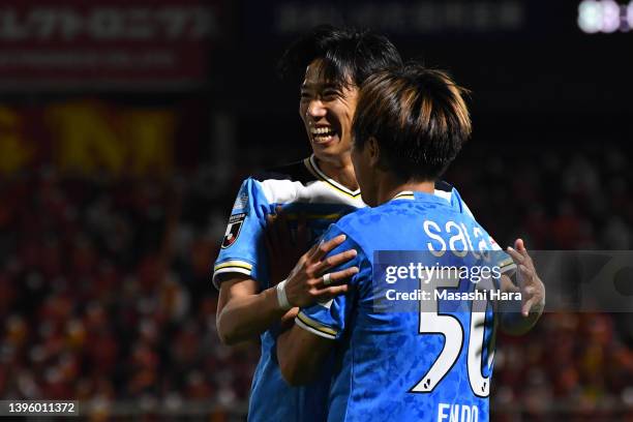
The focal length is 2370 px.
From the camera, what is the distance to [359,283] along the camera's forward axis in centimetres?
532

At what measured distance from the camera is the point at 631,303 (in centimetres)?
872

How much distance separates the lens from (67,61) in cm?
3123

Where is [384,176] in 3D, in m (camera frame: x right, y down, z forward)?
(0.16, -0.08, 5.51)

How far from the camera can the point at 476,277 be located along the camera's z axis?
5.55 m

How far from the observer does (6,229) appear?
29.5 m

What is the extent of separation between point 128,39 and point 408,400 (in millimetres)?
25791

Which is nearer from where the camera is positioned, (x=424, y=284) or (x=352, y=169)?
(x=424, y=284)

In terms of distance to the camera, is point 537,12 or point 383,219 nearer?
point 383,219

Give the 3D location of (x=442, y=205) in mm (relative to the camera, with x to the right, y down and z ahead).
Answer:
(294, -13, 5551)

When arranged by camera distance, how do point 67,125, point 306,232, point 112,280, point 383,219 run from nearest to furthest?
1. point 383,219
2. point 306,232
3. point 112,280
4. point 67,125

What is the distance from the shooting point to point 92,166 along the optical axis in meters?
32.2

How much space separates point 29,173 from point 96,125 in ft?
4.15

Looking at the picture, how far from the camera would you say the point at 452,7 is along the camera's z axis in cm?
2859

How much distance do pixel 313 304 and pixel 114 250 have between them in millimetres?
23652

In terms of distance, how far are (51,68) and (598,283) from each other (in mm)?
24224

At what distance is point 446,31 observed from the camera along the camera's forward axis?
1124 inches

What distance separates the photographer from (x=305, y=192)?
261 inches

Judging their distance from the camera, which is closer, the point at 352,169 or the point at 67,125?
the point at 352,169

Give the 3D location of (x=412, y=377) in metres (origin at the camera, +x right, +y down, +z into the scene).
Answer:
(0.21, 0.37, 5.26)

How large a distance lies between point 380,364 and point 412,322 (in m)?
0.12

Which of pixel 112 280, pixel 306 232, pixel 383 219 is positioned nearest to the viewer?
pixel 383 219

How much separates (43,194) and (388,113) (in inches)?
995
